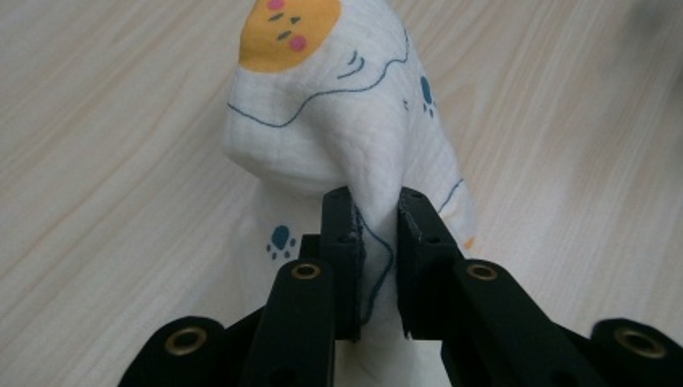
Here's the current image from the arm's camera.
[request] For this image, determine the depth of the cloth @ <339, 128>.
[reply] 9.6 cm.
[request] For this image, determine the depth of the surface at <347, 187>.
[reply] 10.6 cm.
[request] For this image, determine the depth of the surface at <382, 192>.
[reply] 9.4 cm.
[request] For this image, determine the depth of the surface at <562, 221>.
[reply] 18.5 cm.
